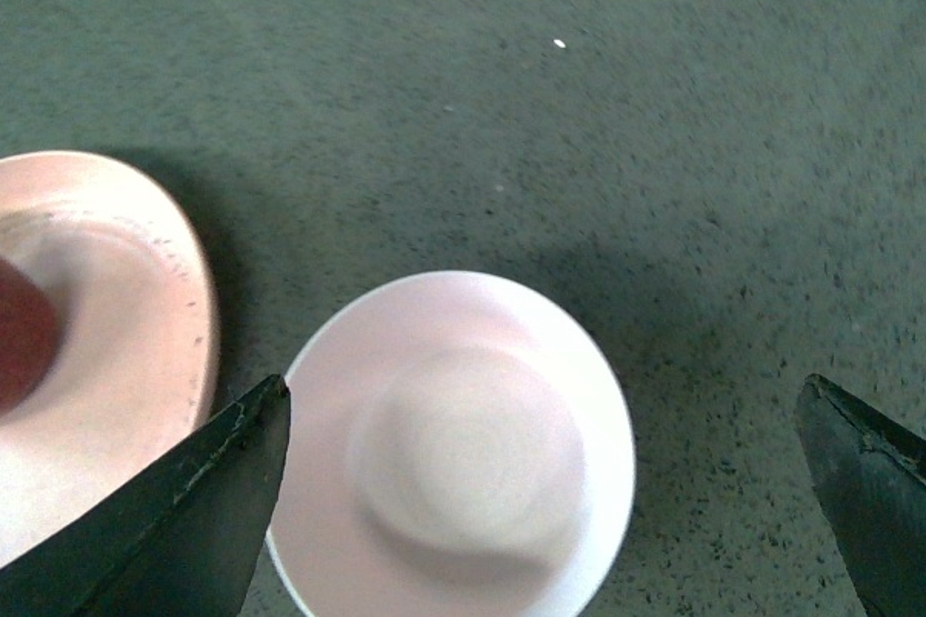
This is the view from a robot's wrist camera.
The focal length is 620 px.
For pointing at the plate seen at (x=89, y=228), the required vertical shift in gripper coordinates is down.
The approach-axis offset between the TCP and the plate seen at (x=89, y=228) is 18.9 centimetres.
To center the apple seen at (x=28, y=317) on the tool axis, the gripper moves 20.8 centimetres left and 8.4 centimetres down.
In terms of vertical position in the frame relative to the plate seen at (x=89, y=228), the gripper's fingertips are further down.
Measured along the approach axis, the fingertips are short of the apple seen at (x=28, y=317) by 13.6 centimetres.
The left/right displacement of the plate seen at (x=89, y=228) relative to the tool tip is 20.7 centimetres left.
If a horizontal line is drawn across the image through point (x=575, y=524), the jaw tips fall above it.
